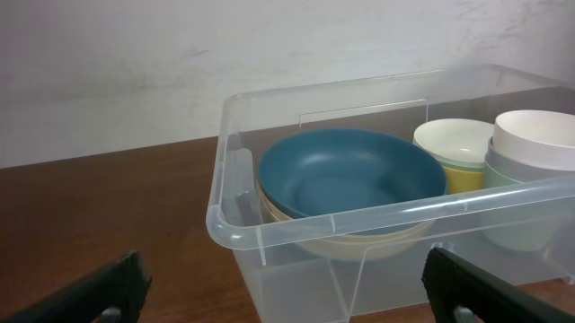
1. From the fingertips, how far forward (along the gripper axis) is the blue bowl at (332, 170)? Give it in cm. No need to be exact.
approx. 28cm
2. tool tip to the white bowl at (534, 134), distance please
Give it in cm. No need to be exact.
approx. 27cm
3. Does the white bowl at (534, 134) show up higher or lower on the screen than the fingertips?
higher
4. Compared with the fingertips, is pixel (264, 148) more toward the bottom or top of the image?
top
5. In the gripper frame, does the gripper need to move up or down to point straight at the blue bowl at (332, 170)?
down
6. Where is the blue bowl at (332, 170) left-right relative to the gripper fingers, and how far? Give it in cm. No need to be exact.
6cm to the right
